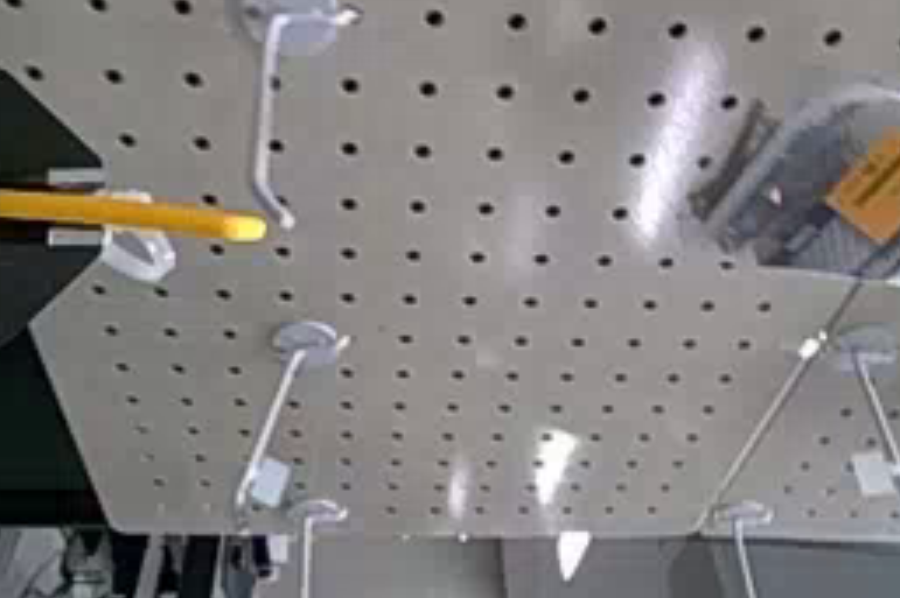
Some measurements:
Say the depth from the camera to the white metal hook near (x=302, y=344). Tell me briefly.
That's 14.9 inches.
